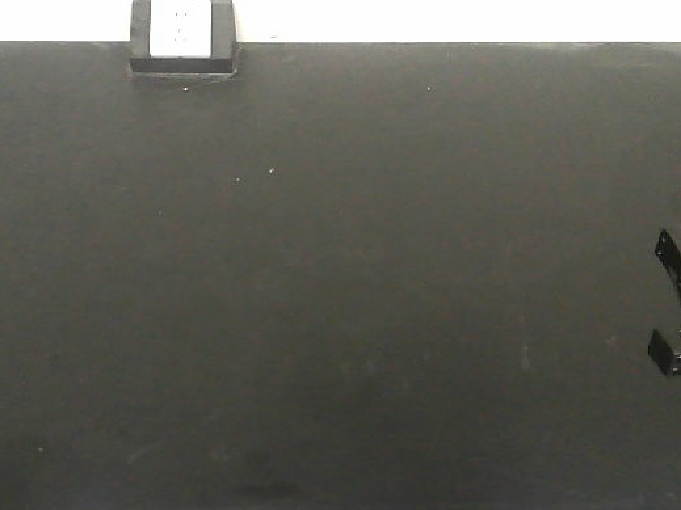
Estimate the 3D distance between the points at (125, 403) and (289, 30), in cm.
67.5
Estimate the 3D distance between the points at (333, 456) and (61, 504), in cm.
22.8
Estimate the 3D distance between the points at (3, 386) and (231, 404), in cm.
21.6
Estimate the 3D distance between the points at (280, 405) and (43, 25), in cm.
76.0
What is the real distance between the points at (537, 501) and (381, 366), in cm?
17.9
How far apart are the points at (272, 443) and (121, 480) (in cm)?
13.0
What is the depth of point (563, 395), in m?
0.61
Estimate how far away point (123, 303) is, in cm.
66.3
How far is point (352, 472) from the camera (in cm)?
54.6
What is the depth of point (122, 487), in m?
0.54
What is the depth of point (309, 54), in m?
1.00
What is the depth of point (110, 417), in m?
0.58
